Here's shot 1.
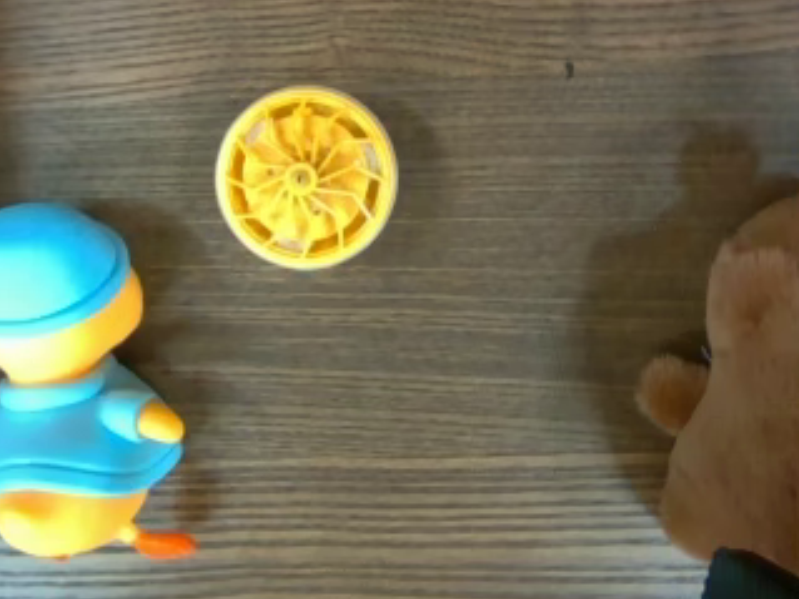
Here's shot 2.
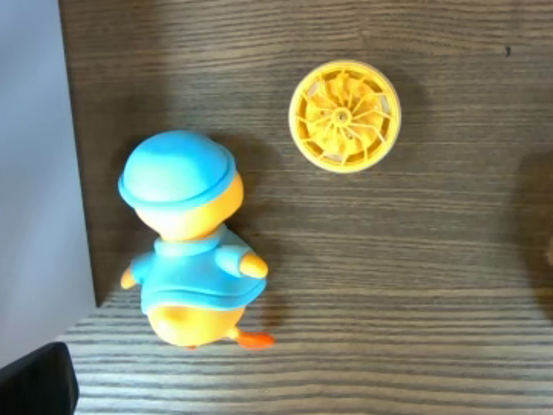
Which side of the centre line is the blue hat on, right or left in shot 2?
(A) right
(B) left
B
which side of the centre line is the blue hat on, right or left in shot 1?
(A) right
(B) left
B
